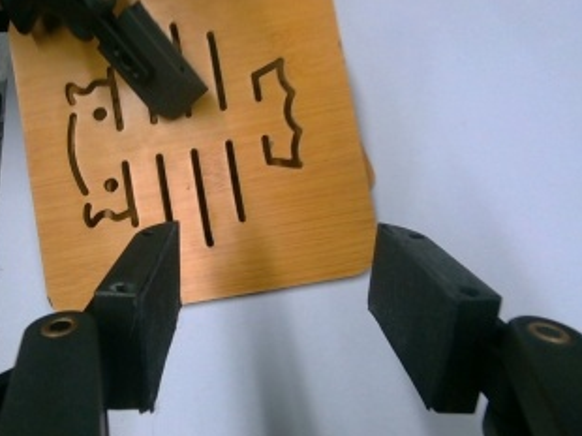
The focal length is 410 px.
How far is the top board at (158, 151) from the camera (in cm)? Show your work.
Real span ≈ 14.0 cm
Opposite edges: (30, 171), (355, 121)
Span in pixels = √((355 − 30)² + (171 − 121)²) = 329 px
Distance = focal length × real span ÷ span in pixels = 410 × 14.0 ÷ 329 = 17.4 cm
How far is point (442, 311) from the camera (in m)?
0.071
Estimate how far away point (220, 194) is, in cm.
17.0
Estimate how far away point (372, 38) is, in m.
0.221
